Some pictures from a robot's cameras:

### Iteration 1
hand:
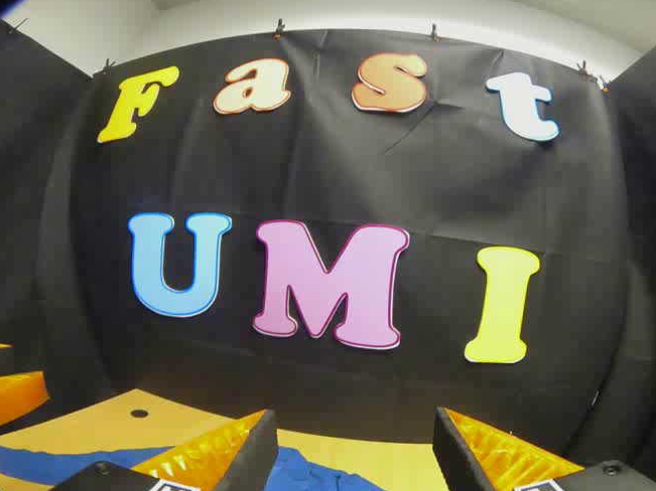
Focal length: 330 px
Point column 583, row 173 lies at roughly 64.9 cm from the camera.
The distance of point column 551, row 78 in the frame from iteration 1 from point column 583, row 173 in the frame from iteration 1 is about 38.2 cm.
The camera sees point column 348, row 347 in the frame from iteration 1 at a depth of 70.9 cm.

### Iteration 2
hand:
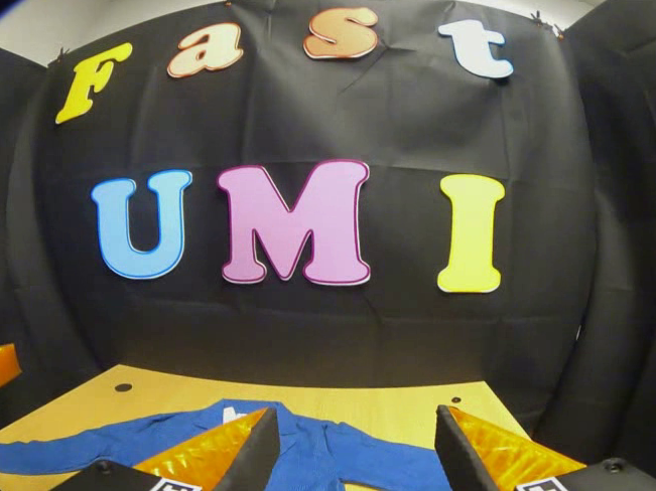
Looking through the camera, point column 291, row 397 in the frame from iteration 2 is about 69.2 cm away.

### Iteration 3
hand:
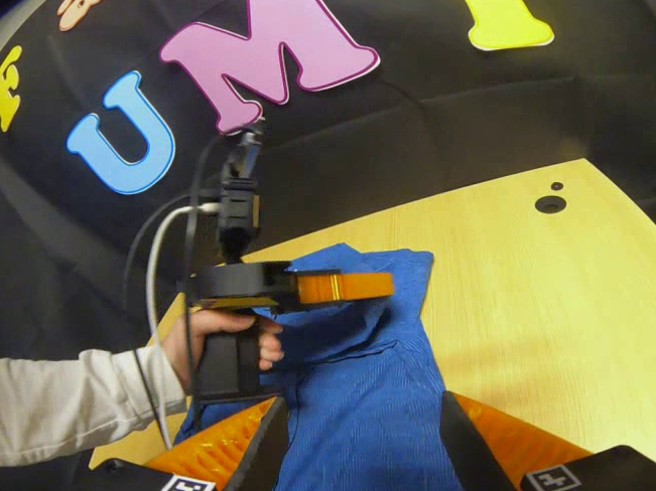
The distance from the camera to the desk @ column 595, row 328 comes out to 23.7 cm.
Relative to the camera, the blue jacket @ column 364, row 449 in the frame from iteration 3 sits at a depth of 25.2 cm.
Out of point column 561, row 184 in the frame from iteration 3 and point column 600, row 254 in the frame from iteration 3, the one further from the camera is point column 561, row 184 in the frame from iteration 3.
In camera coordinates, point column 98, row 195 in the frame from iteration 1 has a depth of 91.1 cm.
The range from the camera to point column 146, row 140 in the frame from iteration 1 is 88.8 cm.
